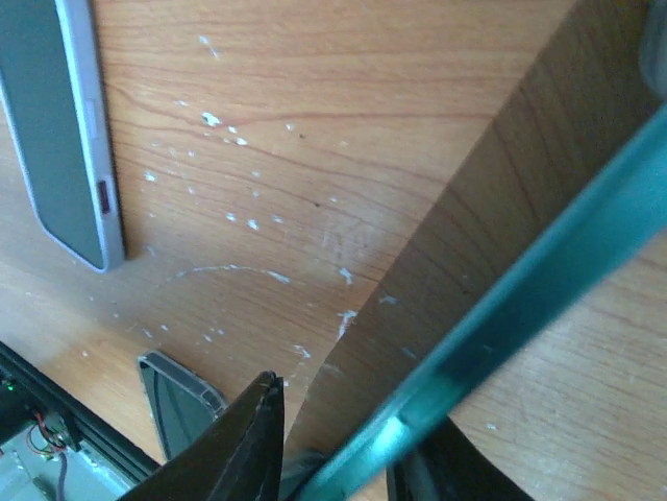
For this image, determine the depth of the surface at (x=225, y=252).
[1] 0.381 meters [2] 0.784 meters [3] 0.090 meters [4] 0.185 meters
[4] 0.185 meters
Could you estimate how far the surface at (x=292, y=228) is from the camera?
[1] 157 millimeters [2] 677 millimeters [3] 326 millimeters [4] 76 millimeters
[1] 157 millimeters
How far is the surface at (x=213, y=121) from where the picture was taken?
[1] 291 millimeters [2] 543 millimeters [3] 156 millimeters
[3] 156 millimeters
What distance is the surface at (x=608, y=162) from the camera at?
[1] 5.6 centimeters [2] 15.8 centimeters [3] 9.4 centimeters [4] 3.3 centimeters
[3] 9.4 centimeters
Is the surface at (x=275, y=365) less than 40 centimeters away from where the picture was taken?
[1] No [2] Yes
[2] Yes
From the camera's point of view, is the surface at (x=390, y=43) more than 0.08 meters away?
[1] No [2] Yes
[2] Yes
